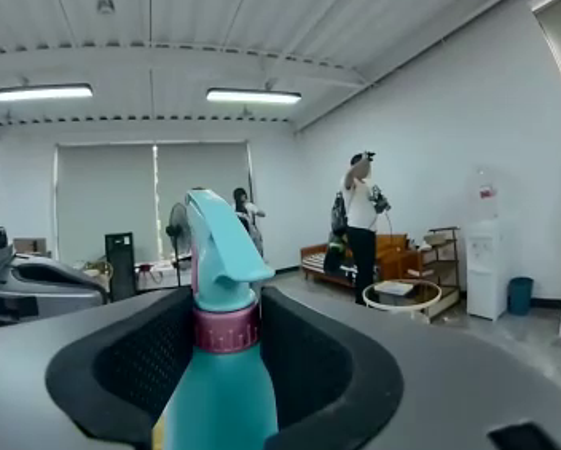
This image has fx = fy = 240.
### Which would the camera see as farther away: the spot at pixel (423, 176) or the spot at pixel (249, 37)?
spot at pixel (423, 176)

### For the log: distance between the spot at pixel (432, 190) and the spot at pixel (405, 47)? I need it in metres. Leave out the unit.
1.66

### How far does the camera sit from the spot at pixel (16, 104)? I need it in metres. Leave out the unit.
1.80

